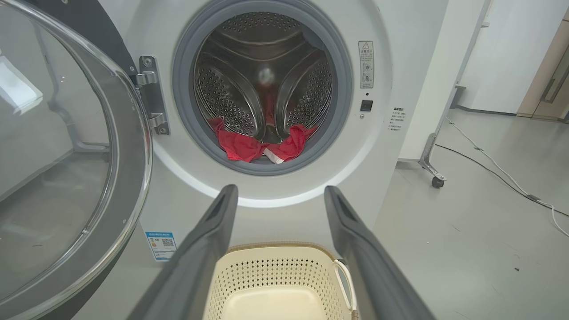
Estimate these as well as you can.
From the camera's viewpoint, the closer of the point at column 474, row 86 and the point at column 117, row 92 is the point at column 117, row 92.
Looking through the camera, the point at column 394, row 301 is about 2.1 inches away.
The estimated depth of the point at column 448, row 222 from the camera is 34.3 inches.
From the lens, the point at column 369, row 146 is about 18.0 inches away.
